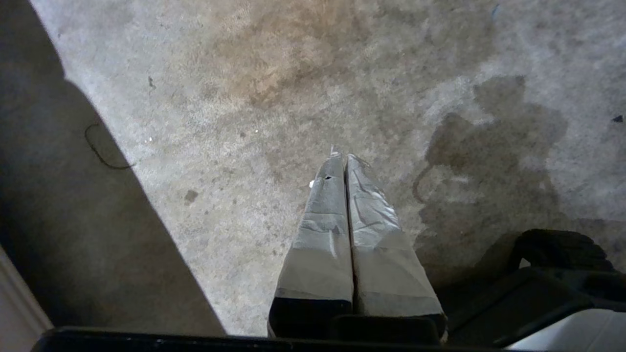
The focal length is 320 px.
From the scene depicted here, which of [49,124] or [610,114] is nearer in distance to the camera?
[610,114]

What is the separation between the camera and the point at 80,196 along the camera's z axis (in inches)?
20.94

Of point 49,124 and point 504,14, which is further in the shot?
point 49,124

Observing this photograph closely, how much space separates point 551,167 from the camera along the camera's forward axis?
1.584 ft

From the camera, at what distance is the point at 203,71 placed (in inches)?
18.87

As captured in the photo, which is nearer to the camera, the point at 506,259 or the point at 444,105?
the point at 444,105

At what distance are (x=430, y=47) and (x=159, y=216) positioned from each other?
50.5 centimetres

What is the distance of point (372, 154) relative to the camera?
49.1 centimetres

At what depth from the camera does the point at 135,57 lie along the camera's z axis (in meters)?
0.481

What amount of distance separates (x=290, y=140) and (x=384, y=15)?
8.91 inches

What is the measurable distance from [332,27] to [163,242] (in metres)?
0.443

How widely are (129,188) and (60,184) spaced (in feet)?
0.398

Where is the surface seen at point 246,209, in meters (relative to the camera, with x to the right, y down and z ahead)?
(-0.111, 0.048, 0.518)

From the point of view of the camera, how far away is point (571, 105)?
18.25 inches

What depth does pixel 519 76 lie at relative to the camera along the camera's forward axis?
45.9 centimetres

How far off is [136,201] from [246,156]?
207mm

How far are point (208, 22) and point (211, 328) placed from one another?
1.675 ft

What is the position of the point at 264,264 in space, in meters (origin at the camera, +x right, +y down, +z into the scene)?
(-0.084, 0.141, 0.535)

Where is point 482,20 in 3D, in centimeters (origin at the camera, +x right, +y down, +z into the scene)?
(24.1, -23.0, 44.7)

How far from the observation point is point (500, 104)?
0.468 metres

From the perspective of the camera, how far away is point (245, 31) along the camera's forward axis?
46.5cm
